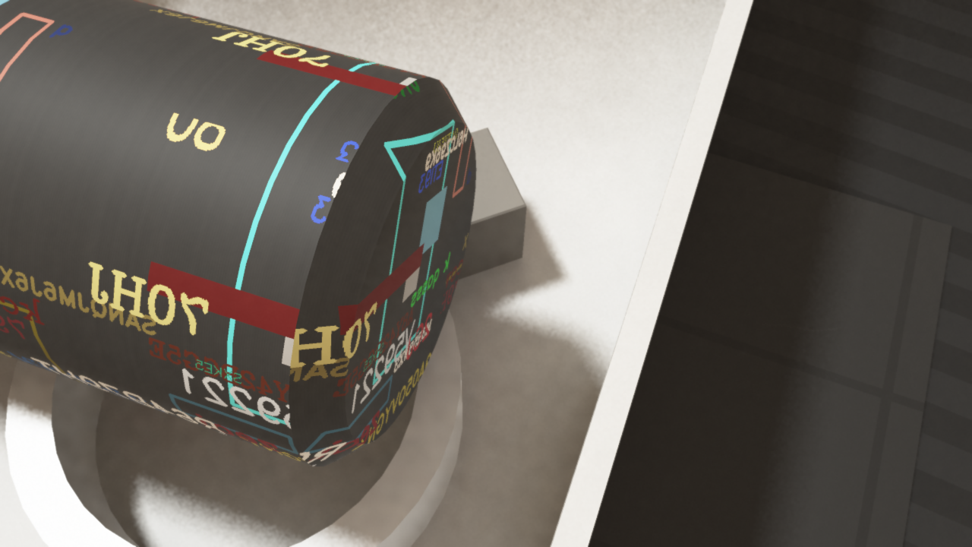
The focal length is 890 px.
How far does the spot at <112, 269> sit from the spot at <56, 503>? (Unit: meters) Number only. -> 0.071
Estimate the camera's range to the spot at <56, 503>. (Unit: meters) Number only. -> 0.175
Looking at this photo, what's the depth of the spot at <291, 10>? (Unit: meters) Number only. -> 0.270
How far from the camera would you say the spot at <954, 339> is? (Unit: meters) Number only. -> 0.223
What's the z-distance of the spot at <440, 204> from the camera? (Unit: meters) Number only. -> 0.154
Tell me which of the spot at <727, 118> and the spot at <112, 269> is more distant from the lens. -> spot at <727, 118>
What distance is the spot at <311, 106> from the camera at? (Unit: meters) Number only. -> 0.132
If you measured straight from the spot at <311, 106> to the spot at <440, 204> with a ruler, what would you get? (Unit: meters) Number only. -> 0.032
